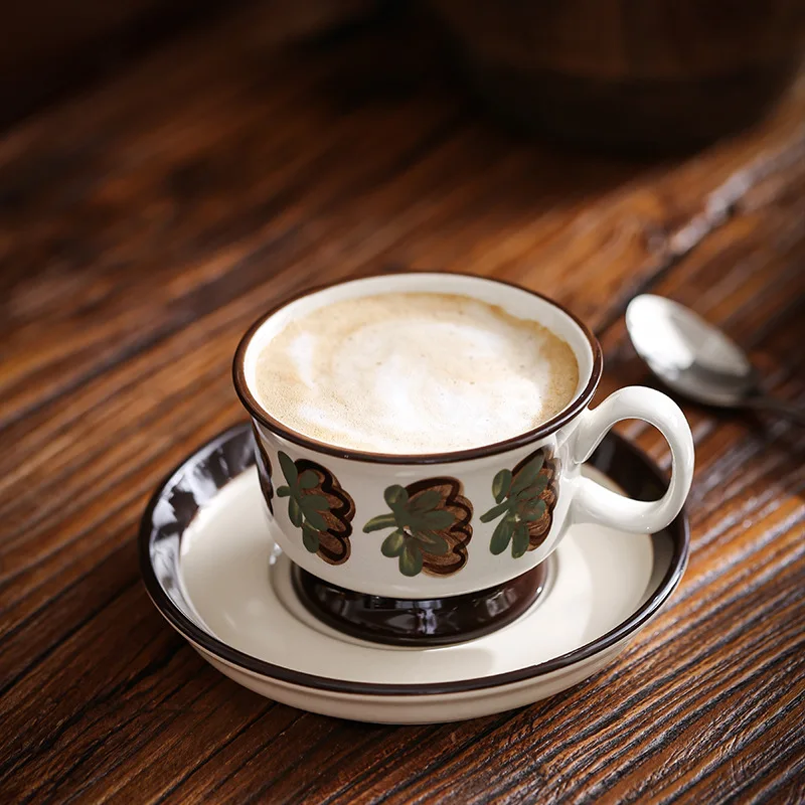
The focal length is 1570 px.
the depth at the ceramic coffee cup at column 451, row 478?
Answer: 402 mm
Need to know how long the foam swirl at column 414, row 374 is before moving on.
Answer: 90 mm
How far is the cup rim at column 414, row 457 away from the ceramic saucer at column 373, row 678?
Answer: 64 mm
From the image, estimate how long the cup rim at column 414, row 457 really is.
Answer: 93 mm
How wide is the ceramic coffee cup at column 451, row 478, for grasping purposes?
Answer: 114 mm
